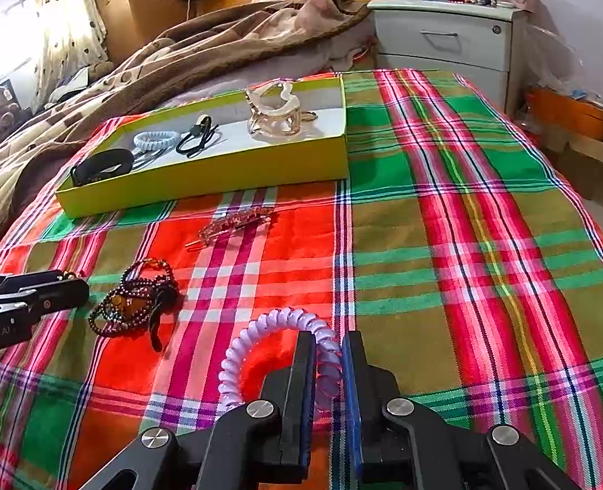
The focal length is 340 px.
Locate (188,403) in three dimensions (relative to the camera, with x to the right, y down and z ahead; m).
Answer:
(-0.051, 0.069, 0.133)

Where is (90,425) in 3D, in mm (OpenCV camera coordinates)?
(-105, 86, 125)

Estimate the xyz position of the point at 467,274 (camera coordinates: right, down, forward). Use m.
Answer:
(0.084, 0.015, 0.158)

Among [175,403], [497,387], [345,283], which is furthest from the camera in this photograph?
[345,283]

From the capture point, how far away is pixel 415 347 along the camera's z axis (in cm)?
13.5

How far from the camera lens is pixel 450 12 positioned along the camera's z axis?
644 millimetres

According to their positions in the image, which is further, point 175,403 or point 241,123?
point 241,123

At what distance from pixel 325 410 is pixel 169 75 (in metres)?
0.734

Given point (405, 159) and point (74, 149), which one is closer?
point (405, 159)

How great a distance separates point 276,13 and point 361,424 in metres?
1.276

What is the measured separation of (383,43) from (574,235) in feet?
2.869

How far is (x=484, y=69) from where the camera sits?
68.4 centimetres

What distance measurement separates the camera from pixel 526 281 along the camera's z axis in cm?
14.6

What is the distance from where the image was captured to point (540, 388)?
10.5cm

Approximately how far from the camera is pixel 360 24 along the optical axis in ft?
2.708

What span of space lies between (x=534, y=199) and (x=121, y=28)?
245.4 cm

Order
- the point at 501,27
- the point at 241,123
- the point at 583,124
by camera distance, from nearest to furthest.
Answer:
1. the point at 241,123
2. the point at 501,27
3. the point at 583,124

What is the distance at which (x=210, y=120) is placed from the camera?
32.6cm

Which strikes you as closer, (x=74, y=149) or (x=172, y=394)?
(x=172, y=394)

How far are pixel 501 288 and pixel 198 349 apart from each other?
0.499 ft

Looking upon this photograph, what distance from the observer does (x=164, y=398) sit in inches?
5.30

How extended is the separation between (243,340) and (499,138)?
0.847 feet

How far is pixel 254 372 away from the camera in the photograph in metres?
0.140
